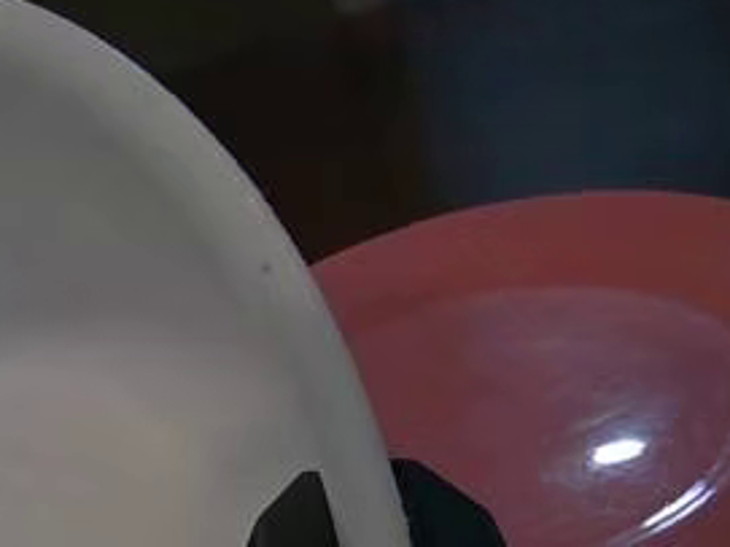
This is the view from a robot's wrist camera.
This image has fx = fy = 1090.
When the red plate at (642,389) and the surface at (224,189) are compared by distance to the camera, the closer is the surface at (224,189).
The distance between the lens and the surface at (421,330) is 36.8 cm.
Comparing the surface at (645,362) with the surface at (92,416), the object at greater depth is the surface at (645,362).
Along the camera's viewing axis, the surface at (655,392) is 31.6 cm out.
The distance from the camera to the surface at (701,262) is 35.2 cm.
The image puts the surface at (346,448) at a depth of 7.6 cm.
